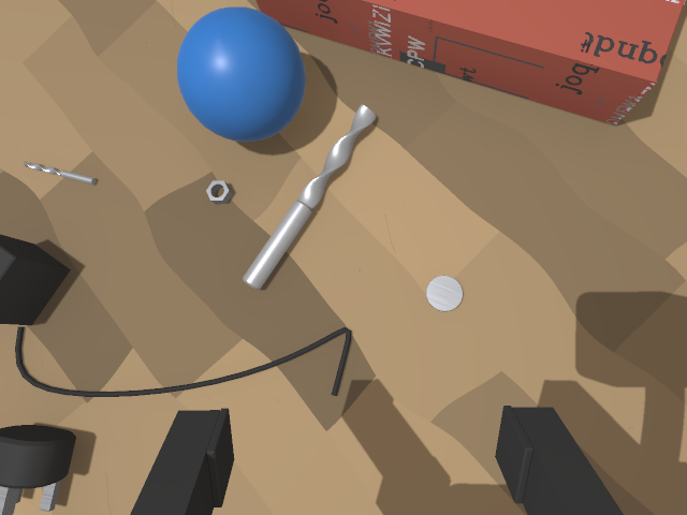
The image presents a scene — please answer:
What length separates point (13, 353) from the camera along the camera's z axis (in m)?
0.284

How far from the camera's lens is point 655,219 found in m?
0.250

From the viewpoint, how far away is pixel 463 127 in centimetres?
27.5

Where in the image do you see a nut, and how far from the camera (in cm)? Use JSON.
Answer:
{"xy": [215, 188], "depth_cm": 28.4}

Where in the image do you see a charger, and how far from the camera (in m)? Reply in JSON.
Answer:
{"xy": [33, 462], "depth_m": 0.236}

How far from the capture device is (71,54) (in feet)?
1.058

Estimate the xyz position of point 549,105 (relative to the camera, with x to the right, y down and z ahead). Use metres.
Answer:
(0.121, -0.090, 0.269)

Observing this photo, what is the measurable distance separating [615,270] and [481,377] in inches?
3.67

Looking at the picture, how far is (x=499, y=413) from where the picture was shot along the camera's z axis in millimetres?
242

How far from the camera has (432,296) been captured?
0.256 meters

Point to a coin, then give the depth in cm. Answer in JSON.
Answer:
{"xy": [443, 293], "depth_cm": 25.5}

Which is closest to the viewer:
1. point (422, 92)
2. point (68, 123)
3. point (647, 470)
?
point (647, 470)

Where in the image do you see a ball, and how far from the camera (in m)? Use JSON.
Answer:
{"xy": [240, 74], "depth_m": 0.227}

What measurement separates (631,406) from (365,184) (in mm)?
186

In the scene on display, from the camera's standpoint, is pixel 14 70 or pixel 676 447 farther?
pixel 14 70

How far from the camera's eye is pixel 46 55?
0.325 m

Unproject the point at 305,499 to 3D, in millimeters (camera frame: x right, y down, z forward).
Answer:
(-21, 131, 246)

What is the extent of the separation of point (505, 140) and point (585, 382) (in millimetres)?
142

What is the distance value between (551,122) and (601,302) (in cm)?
10.7

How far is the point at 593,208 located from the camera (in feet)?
0.839

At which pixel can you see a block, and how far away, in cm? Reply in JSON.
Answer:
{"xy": [26, 280], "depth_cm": 26.3}

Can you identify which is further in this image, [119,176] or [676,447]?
[119,176]
